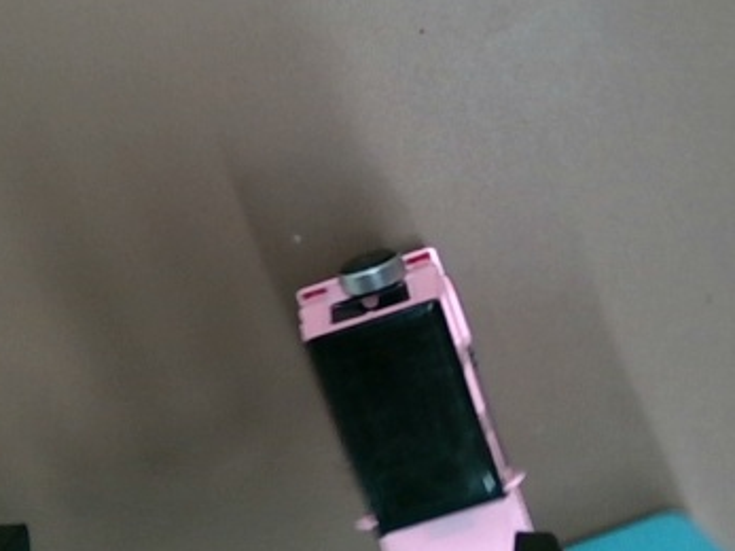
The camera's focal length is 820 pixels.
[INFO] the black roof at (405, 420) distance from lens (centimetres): 24.8
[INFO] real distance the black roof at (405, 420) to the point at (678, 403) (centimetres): 11.5
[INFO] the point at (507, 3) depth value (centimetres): 26.8
